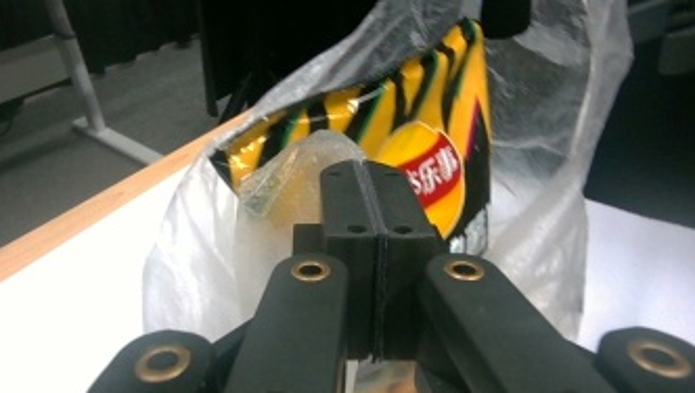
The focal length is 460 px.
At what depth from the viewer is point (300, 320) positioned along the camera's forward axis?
6.5cm

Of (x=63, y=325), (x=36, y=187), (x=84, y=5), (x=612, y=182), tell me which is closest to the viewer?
(x=63, y=325)

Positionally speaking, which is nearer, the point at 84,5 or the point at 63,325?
the point at 63,325

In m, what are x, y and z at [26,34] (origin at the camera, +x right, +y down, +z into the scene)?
(-1.288, -0.650, 1.777)

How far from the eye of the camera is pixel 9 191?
1.476 meters

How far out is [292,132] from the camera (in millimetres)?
172

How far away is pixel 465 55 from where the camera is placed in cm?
22.0

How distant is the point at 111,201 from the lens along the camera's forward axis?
434mm

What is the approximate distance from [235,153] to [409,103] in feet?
0.259

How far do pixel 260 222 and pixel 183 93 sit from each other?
2.097 meters

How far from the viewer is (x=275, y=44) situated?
1463mm

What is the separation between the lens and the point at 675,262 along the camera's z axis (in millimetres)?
394

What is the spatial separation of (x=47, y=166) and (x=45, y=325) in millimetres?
1563

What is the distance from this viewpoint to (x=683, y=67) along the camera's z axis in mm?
268

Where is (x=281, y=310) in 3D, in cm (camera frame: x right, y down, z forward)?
(-1.0, 1.7, 6.7)

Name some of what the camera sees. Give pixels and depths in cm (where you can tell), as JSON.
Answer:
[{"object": "bag", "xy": [557, 88]}, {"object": "packet", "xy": [430, 139], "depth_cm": 20.6}]

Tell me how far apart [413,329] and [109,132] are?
6.184ft

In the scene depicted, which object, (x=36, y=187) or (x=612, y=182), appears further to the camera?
(x=36, y=187)
